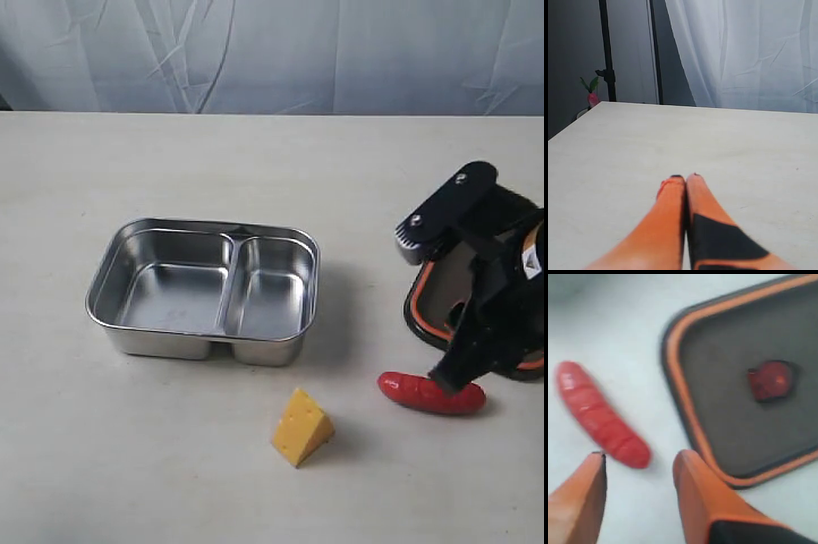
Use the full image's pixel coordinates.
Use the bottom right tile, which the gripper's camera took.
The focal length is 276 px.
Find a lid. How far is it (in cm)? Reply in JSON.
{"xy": [730, 403], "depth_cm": 23.6}
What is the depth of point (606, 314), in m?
0.210
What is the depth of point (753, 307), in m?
0.236
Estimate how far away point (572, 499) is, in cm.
7.9
